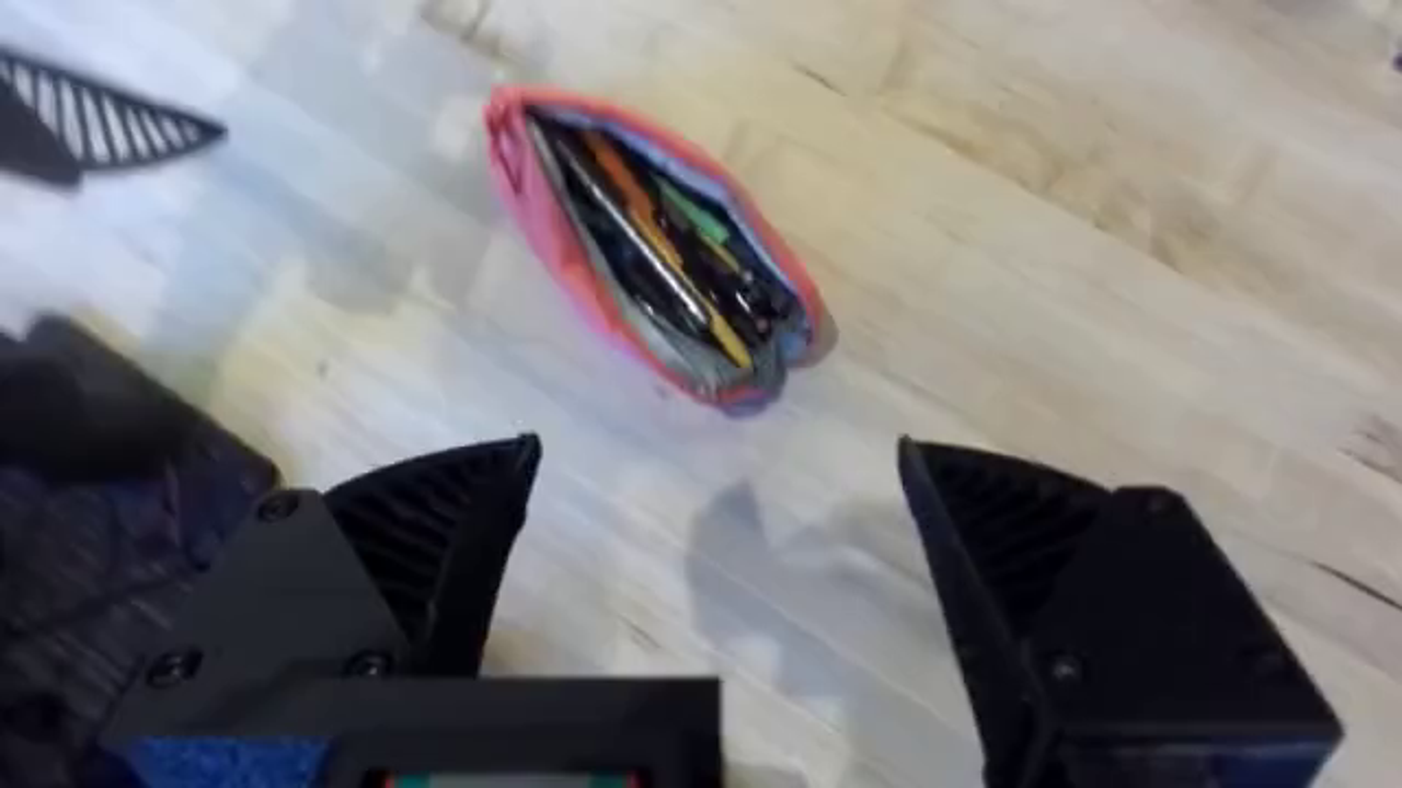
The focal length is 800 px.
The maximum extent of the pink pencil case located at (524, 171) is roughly 21.3 cm.
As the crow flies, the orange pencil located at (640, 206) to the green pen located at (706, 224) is 3.8 cm.
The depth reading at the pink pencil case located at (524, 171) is 42.3 cm.
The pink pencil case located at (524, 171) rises 10.2 cm from the work surface.
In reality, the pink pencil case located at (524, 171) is 10.2 cm wide.
